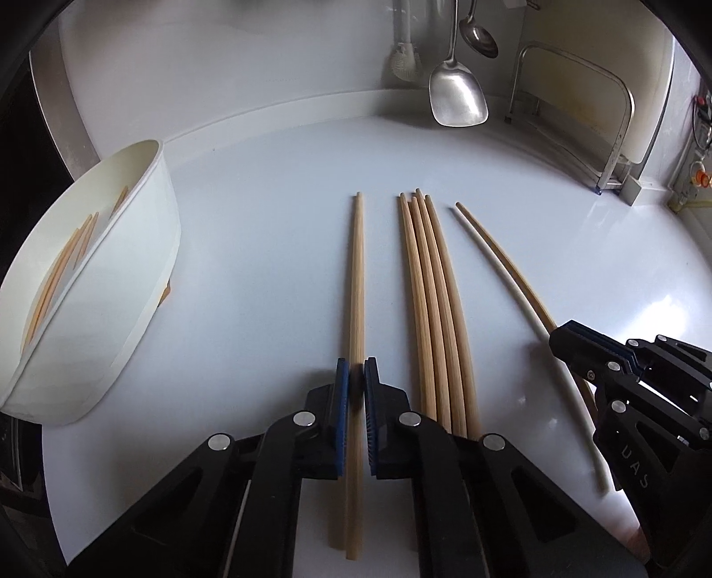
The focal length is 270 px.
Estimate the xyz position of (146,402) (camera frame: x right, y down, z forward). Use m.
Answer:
(-0.127, 0.064, 0.120)

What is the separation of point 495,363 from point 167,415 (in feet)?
0.608

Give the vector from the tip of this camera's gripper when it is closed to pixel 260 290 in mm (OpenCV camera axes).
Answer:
(-59, -39, 33)

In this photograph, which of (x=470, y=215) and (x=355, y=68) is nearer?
(x=470, y=215)

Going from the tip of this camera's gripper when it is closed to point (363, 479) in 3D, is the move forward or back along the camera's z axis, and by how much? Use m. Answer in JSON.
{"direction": "back", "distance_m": 0.028}

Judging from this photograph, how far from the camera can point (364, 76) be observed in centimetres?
29.0

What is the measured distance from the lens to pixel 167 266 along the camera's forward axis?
155 millimetres

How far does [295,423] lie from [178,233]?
18.2cm

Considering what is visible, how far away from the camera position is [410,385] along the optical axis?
5.00 inches

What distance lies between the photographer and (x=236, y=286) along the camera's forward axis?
16.6 cm

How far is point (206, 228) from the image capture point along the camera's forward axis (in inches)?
7.97

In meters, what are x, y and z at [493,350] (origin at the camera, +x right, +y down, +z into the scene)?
(0.075, 0.029, 0.134)

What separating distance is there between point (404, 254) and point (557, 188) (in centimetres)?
22.6

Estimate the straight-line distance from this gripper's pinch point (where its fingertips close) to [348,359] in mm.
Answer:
8

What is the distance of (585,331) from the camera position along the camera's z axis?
4.24 inches

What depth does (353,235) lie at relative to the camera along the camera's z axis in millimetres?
184

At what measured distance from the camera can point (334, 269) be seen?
17.0cm

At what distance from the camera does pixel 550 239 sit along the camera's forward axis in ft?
0.597

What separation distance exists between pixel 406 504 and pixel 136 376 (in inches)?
6.81

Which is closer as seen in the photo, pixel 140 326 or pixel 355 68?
pixel 140 326

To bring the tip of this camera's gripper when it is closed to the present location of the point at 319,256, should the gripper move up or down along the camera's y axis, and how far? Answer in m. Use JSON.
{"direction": "up", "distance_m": 0.061}

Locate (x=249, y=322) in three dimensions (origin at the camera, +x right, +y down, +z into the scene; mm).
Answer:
(-62, 15, 151)

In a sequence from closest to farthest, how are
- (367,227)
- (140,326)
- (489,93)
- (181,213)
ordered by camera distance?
(140,326)
(367,227)
(181,213)
(489,93)

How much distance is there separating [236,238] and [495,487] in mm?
212

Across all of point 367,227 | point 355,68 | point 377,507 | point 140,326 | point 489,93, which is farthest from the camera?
point 489,93

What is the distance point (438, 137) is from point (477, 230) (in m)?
0.180
